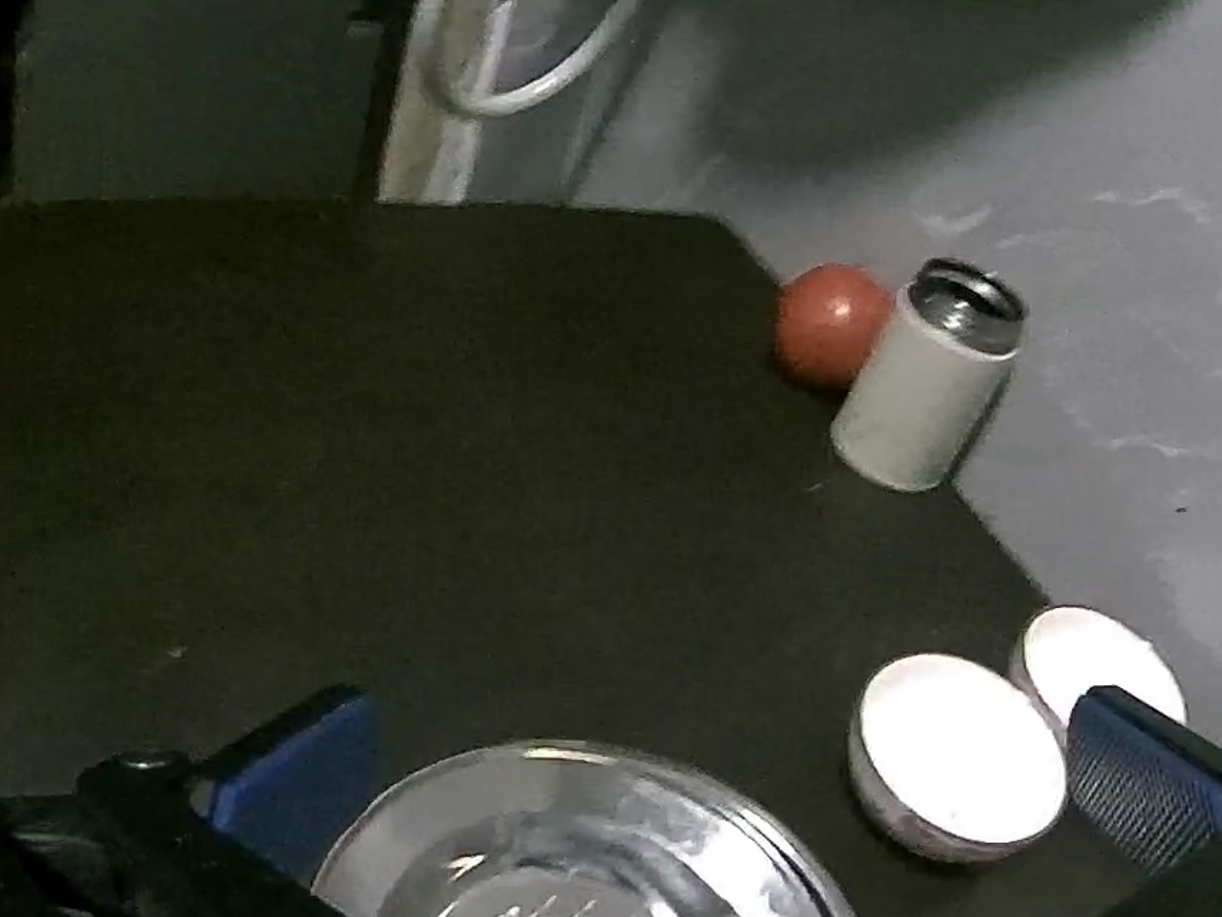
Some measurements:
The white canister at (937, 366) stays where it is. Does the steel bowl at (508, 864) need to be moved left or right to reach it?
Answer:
right
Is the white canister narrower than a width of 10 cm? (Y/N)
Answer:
Y
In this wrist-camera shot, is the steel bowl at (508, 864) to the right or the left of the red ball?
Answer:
left
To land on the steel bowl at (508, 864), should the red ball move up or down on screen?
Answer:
down
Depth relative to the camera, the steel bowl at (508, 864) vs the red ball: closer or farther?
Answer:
closer
